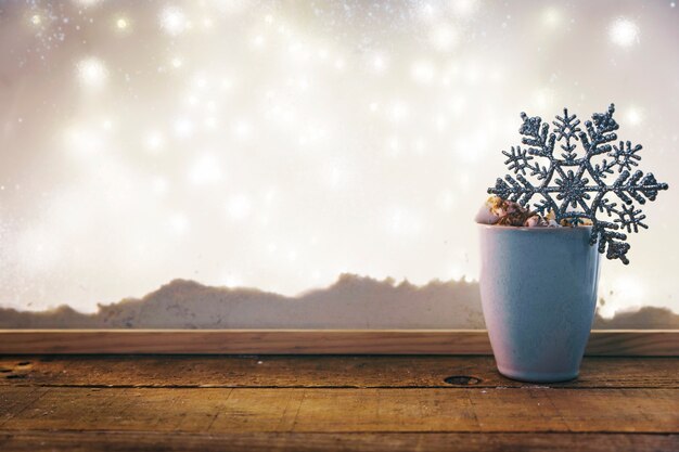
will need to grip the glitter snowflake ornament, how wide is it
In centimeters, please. 9.3
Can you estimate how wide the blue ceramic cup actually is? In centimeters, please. 7.0
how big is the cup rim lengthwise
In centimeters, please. 7.0
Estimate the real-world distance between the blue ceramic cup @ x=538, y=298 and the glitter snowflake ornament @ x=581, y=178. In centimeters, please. 10.0
